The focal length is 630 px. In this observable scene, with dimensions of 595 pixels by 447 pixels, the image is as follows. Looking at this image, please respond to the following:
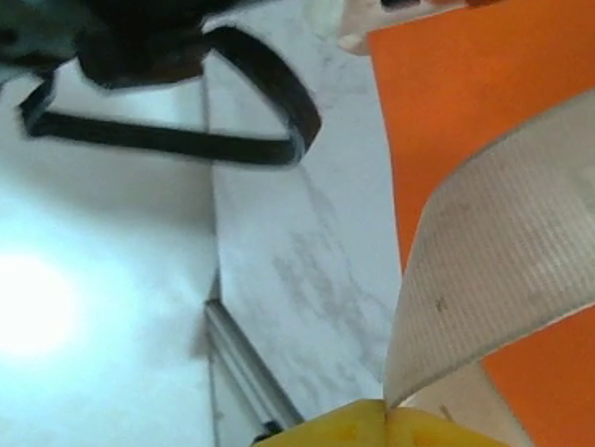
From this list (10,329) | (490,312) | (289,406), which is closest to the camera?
(490,312)

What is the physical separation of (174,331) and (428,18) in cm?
61.0

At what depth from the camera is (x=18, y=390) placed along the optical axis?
69.5cm

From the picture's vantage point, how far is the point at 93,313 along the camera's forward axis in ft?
2.295

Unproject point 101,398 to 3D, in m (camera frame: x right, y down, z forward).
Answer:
(-0.215, 0.193, 0.738)

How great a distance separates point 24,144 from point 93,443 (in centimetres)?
34.8

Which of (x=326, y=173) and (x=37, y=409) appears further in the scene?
(x=37, y=409)

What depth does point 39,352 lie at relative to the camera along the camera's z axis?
690mm

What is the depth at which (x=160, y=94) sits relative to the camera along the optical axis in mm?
657

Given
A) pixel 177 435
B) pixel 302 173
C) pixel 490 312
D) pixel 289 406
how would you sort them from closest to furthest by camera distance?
1. pixel 490 312
2. pixel 302 173
3. pixel 289 406
4. pixel 177 435

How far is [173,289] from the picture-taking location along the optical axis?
727 mm

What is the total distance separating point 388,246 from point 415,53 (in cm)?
13.7

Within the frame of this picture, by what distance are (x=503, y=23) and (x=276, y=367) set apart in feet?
1.352

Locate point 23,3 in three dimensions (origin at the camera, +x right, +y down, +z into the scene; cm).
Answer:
(-3.7, -3.0, 8.8)

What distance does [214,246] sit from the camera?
73.0 centimetres

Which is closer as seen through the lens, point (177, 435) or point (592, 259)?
point (592, 259)

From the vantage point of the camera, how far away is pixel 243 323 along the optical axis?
0.615 metres

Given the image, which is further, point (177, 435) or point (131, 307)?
point (177, 435)

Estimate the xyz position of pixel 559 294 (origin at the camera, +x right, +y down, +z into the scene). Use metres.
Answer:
(0.044, 0.012, 0.101)

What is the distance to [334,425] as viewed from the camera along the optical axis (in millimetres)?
83

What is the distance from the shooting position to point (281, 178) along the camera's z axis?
0.451 meters

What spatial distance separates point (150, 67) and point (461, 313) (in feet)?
0.208

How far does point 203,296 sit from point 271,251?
0.266 meters
